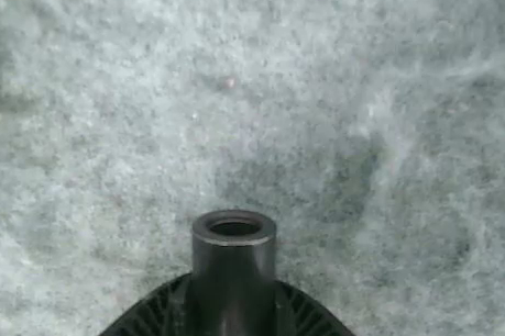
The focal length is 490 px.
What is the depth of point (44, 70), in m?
0.122
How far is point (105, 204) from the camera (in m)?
0.129
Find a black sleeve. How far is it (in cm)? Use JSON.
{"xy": [233, 257], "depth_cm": 10.6}
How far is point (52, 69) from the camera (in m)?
0.122
